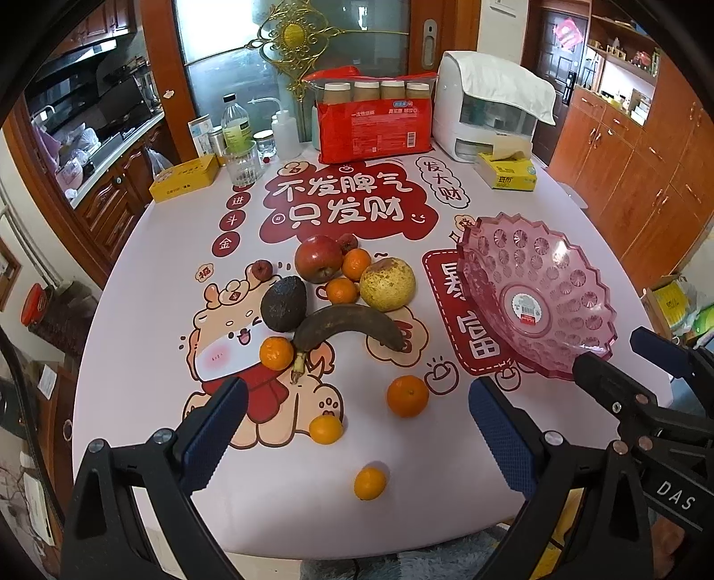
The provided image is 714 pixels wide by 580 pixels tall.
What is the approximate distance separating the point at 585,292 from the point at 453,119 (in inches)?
18.45

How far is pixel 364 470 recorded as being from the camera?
0.24 metres

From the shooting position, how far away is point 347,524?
0.712ft

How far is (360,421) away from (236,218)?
0.42m

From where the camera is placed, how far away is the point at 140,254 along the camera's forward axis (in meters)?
0.44

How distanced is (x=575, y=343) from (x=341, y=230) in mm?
407

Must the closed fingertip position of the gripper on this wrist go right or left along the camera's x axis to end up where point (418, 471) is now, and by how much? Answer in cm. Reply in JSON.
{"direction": "right", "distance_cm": 6.8}

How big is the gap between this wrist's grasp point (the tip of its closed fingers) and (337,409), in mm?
181

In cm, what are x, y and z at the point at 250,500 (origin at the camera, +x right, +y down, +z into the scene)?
(-11.5, 21.8, 22.8)

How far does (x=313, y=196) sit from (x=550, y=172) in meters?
2.30

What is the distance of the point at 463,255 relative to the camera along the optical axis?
324mm

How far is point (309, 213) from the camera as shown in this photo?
18.71 inches

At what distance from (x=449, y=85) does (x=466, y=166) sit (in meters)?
0.21

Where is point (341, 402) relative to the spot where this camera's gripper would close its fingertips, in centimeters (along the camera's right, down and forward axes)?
(-1.5, 7.8, 16.4)

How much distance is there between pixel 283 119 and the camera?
0.52 meters

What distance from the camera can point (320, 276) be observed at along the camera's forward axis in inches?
14.18

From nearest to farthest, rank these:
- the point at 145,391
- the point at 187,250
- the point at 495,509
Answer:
the point at 495,509 → the point at 145,391 → the point at 187,250

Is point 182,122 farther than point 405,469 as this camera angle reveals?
Yes

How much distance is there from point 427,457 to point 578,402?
238 millimetres

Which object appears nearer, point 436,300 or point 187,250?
point 436,300

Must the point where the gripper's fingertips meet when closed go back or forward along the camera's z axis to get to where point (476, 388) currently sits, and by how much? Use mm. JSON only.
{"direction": "back", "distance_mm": 29}

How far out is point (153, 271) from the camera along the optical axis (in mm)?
413

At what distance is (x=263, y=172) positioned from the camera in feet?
1.89

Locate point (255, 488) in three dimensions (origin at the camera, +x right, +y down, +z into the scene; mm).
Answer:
(-109, 204, 236)

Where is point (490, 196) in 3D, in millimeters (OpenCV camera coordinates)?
(294, -230, 514)

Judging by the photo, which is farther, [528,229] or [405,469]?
[528,229]

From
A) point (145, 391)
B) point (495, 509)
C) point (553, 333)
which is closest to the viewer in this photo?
point (495, 509)
